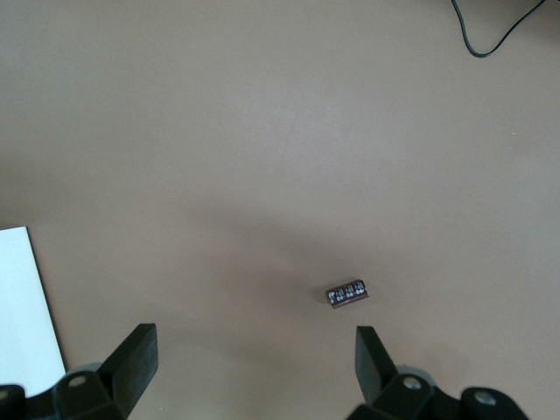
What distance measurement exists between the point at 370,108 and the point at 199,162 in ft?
0.938

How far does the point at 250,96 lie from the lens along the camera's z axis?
1.760ft

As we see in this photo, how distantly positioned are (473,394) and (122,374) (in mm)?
114

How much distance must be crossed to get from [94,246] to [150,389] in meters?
0.278

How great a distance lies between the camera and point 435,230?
0.548m

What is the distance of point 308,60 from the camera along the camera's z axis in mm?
525

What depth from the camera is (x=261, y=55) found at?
52.8cm

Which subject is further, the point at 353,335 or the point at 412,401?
the point at 353,335

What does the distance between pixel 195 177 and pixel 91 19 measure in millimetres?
298

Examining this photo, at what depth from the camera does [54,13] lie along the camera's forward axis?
0.536 metres

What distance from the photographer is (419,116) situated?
527 mm

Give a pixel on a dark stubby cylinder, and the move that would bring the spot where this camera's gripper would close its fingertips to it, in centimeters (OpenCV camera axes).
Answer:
(347, 293), offset (11.6, 7.2, 37.8)

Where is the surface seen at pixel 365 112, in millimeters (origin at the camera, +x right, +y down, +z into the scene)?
(131, -155, 531)

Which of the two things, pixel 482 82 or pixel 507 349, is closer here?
pixel 482 82

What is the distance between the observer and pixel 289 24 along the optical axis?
1.707 ft

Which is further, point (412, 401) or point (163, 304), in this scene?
point (163, 304)

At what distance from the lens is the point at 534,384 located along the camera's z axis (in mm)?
571

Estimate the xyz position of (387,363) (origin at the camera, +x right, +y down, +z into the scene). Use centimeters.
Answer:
(3.6, 5.2, 11.5)
